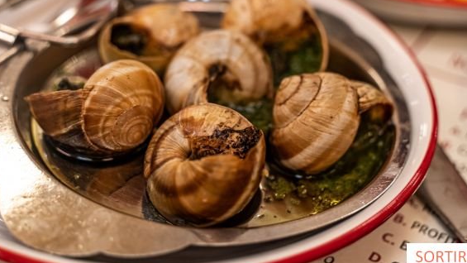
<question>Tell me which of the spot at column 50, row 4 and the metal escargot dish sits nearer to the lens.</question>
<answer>the metal escargot dish</answer>
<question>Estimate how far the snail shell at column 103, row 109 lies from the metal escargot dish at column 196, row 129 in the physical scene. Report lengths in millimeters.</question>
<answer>approximately 33 millimeters</answer>
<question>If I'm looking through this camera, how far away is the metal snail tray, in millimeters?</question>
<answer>approximately 316 millimeters</answer>
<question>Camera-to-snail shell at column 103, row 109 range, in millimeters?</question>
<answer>approximately 310 millimeters</answer>
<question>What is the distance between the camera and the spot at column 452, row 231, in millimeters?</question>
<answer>approximately 331 millimeters</answer>
